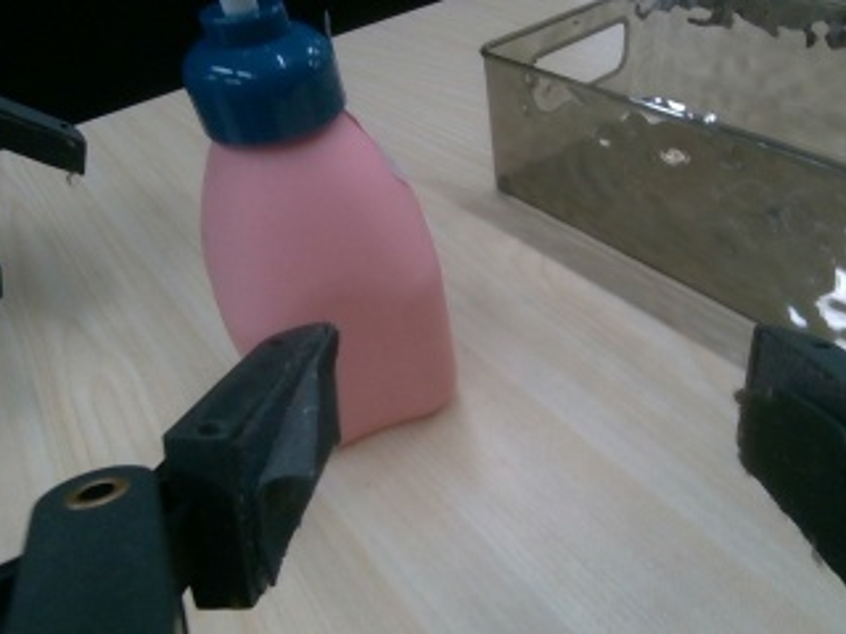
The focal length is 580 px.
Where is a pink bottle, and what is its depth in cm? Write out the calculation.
Location: (315, 241)
Edge pixels: (205, 248), (403, 182)
Span in pixels = sqrt((403 - 205)^2 + (248 - 182)^2) = 209 px
Physical span: about 5.7 cm
Depth = focal length * physical span / span in pixels = 580 * 5.7 / 209 = 15.8 cm
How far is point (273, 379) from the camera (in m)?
0.078
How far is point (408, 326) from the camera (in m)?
0.179
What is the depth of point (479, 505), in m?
0.191
